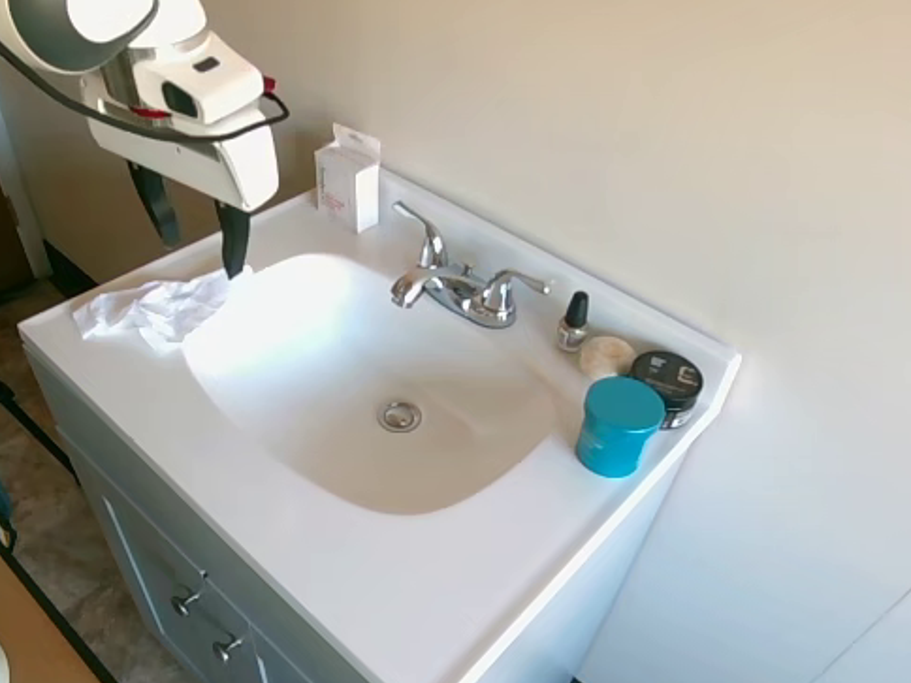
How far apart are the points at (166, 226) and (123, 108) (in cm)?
12.4
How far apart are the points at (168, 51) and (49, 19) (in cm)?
11.7
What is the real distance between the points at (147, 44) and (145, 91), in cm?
3.4
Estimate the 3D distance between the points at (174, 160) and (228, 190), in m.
0.06
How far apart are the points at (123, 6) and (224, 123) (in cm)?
11.1
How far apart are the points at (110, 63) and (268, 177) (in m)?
0.15
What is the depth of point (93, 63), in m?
0.48
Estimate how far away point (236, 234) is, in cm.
67.0
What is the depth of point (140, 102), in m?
0.57
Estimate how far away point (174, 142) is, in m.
0.61
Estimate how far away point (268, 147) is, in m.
0.60
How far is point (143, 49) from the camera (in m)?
0.54
